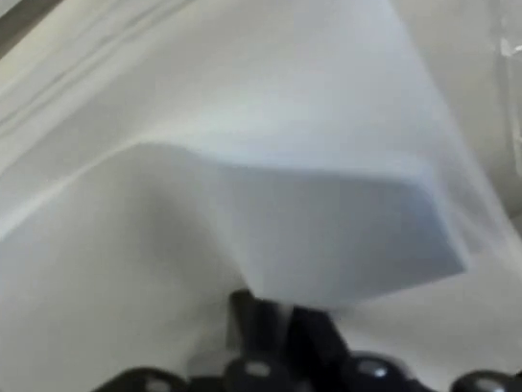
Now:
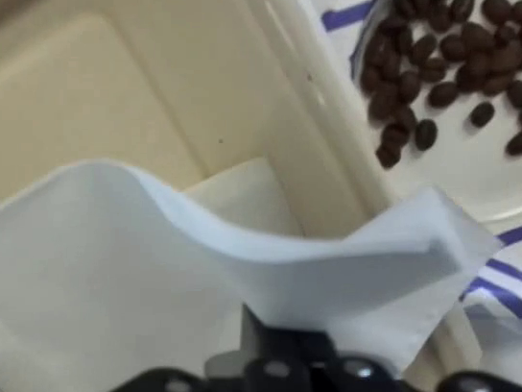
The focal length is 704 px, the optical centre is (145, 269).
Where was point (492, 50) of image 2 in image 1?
out of view
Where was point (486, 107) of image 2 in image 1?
out of view
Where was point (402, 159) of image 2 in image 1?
out of view
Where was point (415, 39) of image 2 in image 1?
out of view
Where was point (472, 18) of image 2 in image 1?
out of view
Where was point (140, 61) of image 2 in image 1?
out of view
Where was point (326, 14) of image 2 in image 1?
out of view
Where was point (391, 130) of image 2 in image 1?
out of view
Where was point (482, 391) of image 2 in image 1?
on the gripper
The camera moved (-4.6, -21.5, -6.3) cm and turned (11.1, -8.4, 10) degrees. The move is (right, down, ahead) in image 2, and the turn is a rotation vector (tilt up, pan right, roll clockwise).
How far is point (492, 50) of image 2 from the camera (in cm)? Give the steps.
In image 1: out of view, so can't triangulate
Estimated depth ≈ 23.2 cm
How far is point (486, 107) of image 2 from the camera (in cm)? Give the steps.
In image 1: out of view, so can't triangulate
Estimated depth ≈ 23.9 cm
